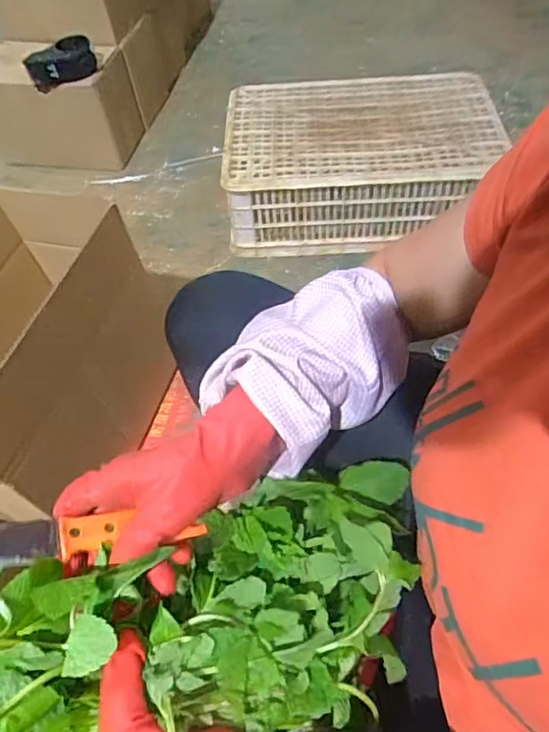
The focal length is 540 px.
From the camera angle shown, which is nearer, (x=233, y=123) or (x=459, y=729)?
(x=459, y=729)

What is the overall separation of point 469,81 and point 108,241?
36.78 inches

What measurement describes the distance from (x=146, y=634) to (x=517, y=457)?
0.24 m

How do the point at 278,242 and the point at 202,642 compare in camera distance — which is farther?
the point at 278,242

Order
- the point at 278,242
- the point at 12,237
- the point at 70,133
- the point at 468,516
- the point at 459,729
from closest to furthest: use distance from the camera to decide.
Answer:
the point at 468,516 < the point at 459,729 < the point at 12,237 < the point at 278,242 < the point at 70,133

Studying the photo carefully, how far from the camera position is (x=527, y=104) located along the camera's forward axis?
55.58 inches

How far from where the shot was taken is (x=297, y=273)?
110.4 cm

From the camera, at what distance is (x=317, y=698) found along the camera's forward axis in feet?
1.05

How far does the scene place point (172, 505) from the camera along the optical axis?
337mm

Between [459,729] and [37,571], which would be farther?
[459,729]

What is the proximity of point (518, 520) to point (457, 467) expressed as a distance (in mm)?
40

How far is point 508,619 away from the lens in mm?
245

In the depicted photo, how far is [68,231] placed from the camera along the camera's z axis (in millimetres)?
708

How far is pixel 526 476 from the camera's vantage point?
9.65 inches

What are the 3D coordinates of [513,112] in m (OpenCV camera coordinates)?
(0.620, -0.657, 1.396)

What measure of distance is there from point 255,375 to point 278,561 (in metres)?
0.13

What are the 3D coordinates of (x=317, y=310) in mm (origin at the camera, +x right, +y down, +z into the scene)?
(34, -43, 417)

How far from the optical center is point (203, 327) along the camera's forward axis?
52.4 centimetres

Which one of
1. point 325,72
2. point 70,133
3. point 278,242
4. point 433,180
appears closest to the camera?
point 433,180

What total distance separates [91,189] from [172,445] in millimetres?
1049

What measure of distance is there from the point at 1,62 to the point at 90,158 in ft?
0.84

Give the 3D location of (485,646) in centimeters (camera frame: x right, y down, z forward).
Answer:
(10.0, 13.2, 25.3)

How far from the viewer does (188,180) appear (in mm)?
1295
